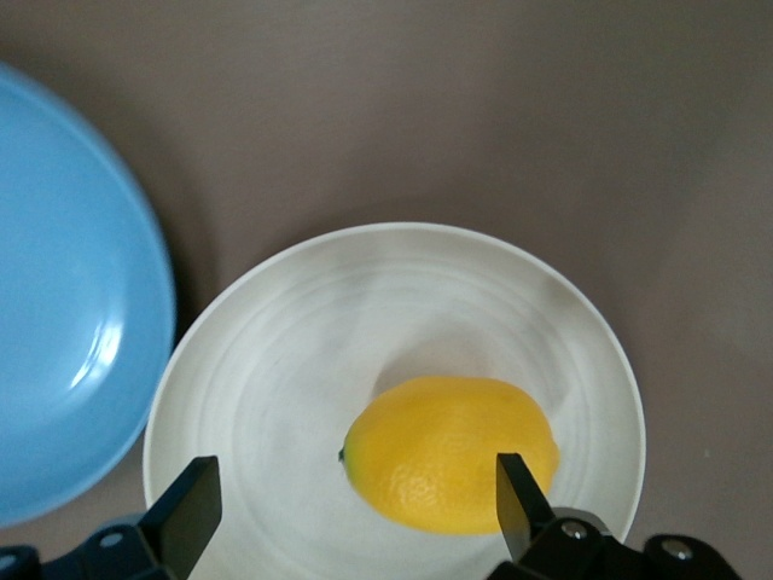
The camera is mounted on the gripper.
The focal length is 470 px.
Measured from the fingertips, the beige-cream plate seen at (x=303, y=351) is 67 mm away.
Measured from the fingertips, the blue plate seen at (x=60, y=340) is 150 mm away.
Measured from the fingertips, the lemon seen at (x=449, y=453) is 33 mm away.
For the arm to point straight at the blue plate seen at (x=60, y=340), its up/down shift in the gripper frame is 32 mm up.
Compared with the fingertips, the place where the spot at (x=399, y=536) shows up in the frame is lower.
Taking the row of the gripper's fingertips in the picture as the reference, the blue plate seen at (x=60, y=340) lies above it.
